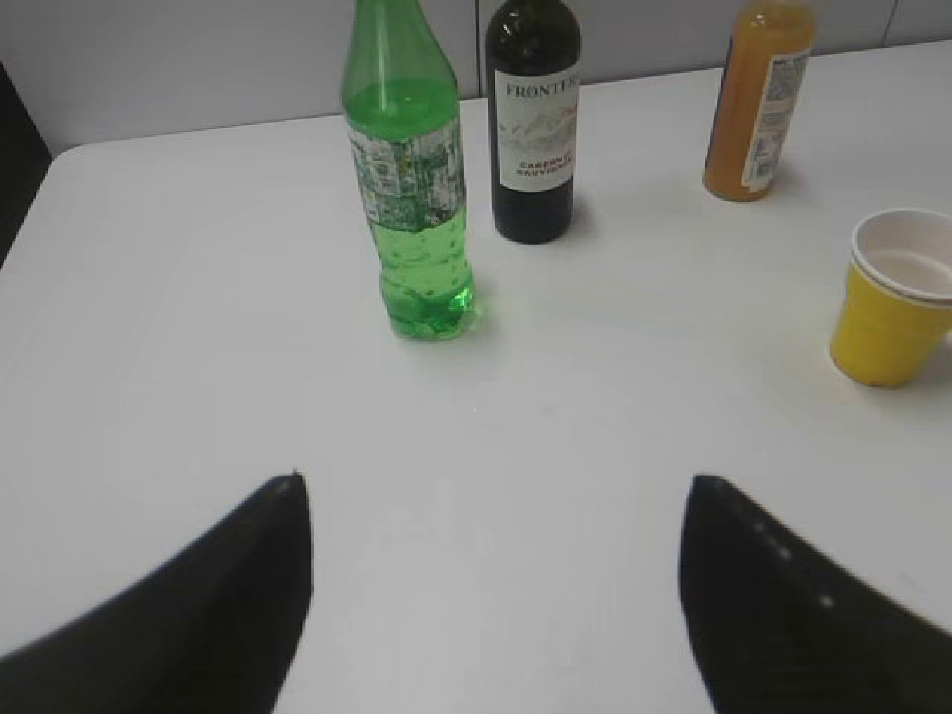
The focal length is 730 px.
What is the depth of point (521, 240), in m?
0.559
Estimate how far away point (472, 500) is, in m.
0.409
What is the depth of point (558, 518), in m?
0.400
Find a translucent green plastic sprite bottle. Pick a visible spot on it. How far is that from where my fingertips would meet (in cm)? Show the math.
Where the fingertips would meet: at (494, 533), depth: about 12.0 cm
Translucent green plastic sprite bottle: at (405, 179), depth: about 39.2 cm
Forward = object depth - fingertip depth = 39.2 - 12.0 = 27.2 cm
Right of the fingertips: about -4.3 cm
Down from the fingertips: about -11.7 cm
Total distance = sqrt(forward^2 + right^2 + down^2) = sqrt(27.2^2 + (-4.3)^2 + (-11.7)^2) = 29.9 cm
